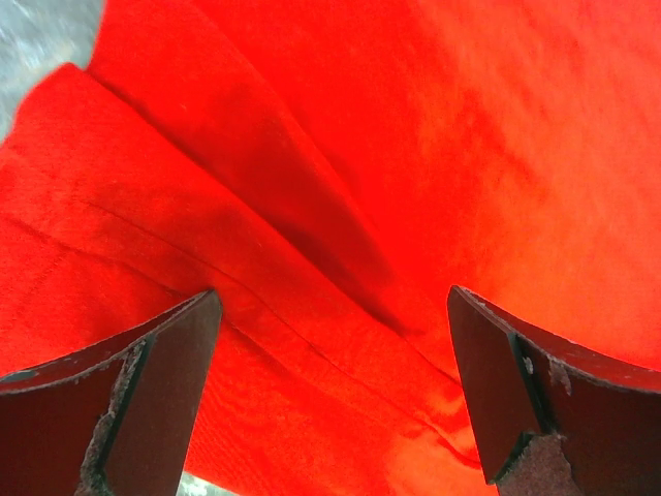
How long is a straight line from the fingertips to the red cloth at 324,160? Round it.
That's about 6cm.
